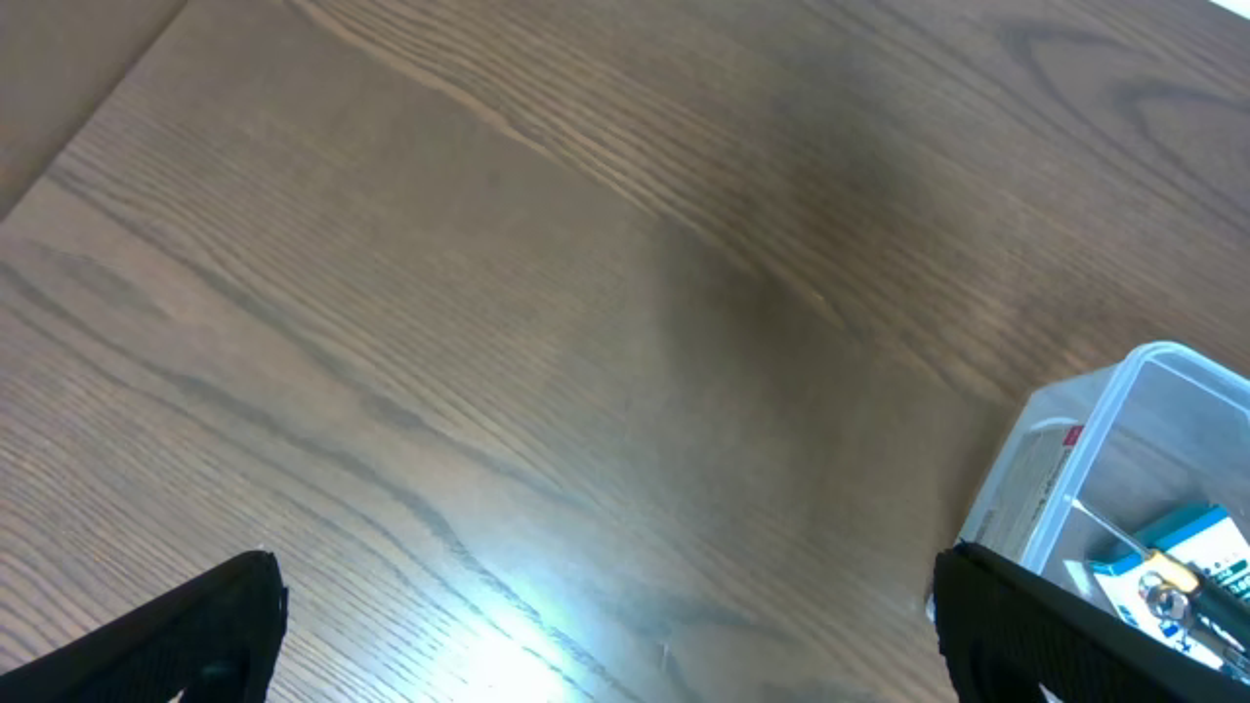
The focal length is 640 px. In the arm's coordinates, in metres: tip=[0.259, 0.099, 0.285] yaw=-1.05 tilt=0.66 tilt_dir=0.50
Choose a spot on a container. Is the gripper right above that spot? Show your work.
Container: pixel (1094, 440)
Where the gripper would land: (618, 508)
Error right in the picture ~ 0.226 m
Error up in the picture ~ 0.035 m
Picture right, in the arm's axes = (cos(yaw), sin(yaw)) = (cos(-1.05), sin(-1.05)) = (0.498, -0.867)
Picture up, in the arm's axes = (-sin(yaw), cos(yaw)) = (0.867, 0.498)
Move = error right * picture right + error up * picture up = 0.226 * (0.498, -0.867) + 0.035 * (0.867, 0.498) = (0.143, -0.179) m
Goal = tip + move = (0.259, 0.099) + (0.143, -0.179) = (0.402, -0.080) m
Distance to move = sqrt(0.143**2 + (-0.179)**2) = 0.229 m
Lined up (within 0.02 m)? 0.229 >= 0.02, so no
